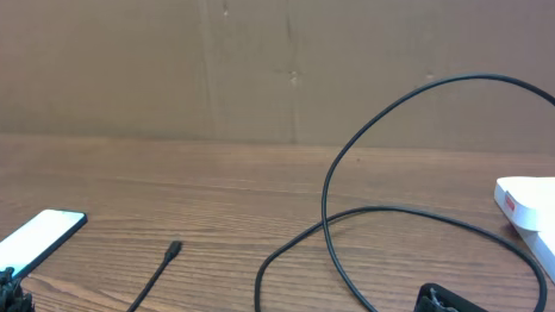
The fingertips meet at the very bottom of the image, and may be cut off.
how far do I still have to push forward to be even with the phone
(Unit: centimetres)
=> 28.4
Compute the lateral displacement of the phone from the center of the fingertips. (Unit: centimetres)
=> left 23.6
